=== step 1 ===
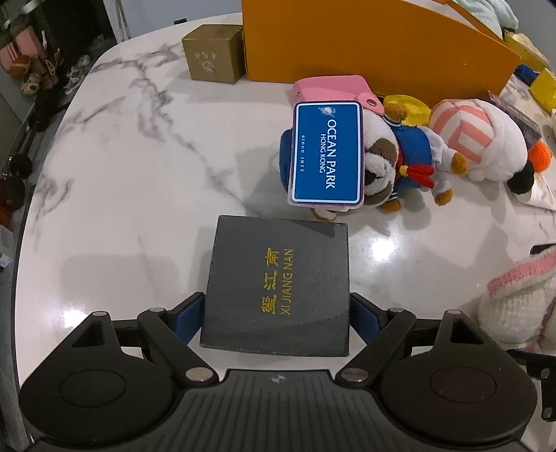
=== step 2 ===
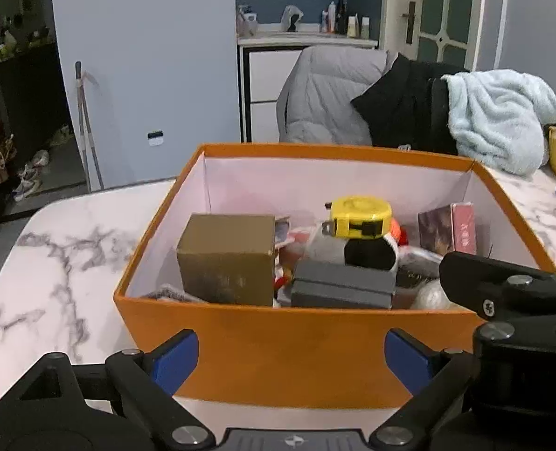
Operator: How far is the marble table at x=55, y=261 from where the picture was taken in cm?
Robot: ~38.0 cm.
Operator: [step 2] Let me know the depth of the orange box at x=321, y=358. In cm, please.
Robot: ~19.1 cm.
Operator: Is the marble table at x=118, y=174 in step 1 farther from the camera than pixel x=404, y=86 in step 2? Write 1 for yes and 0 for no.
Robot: 0
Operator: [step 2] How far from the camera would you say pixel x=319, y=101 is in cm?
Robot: ~88.2 cm.
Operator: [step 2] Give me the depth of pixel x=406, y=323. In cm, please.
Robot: ~16.9 cm.
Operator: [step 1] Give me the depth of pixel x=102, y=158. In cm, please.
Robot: ~21.4 cm.
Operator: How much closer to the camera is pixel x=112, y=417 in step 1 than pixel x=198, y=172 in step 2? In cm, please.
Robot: 30.3 cm.
